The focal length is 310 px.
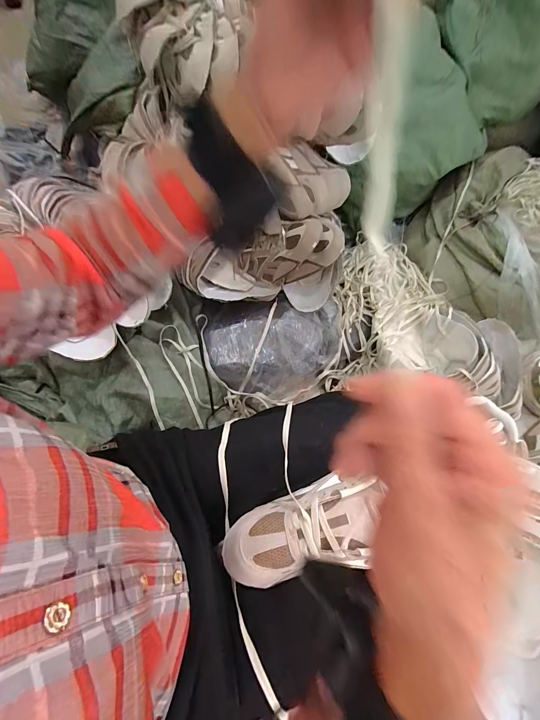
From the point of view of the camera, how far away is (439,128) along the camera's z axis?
0.787 meters

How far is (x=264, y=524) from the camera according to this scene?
0.364 meters

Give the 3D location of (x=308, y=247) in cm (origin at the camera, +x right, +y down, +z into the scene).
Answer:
(8.3, -23.7, 65.9)

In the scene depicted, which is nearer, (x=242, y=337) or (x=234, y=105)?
(x=234, y=105)

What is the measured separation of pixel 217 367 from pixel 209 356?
0.034 metres

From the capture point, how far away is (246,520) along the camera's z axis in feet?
1.247

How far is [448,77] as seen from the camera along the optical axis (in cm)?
85.4

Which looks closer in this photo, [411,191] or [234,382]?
[234,382]

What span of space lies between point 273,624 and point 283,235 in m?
0.658

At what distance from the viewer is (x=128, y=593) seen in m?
0.196

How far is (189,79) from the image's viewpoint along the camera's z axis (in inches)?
24.05

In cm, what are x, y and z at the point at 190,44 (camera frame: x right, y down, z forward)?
(-14.0, -55.6, 56.6)

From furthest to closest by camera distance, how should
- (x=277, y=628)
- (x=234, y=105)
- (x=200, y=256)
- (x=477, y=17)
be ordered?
(x=477, y=17), (x=200, y=256), (x=234, y=105), (x=277, y=628)

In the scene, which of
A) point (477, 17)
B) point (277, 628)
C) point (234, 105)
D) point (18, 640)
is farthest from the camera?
point (477, 17)

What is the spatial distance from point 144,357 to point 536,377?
967 millimetres

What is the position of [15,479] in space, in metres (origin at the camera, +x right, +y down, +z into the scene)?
(-0.131, 0.062, 0.162)

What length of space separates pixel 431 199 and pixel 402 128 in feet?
1.149

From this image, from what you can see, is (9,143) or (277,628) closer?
(277,628)

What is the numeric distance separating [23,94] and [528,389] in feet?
6.624

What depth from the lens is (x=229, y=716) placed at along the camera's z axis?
292 mm

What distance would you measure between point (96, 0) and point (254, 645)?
134.3 cm

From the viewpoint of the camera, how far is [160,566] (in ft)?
0.875

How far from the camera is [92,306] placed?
0.286 metres
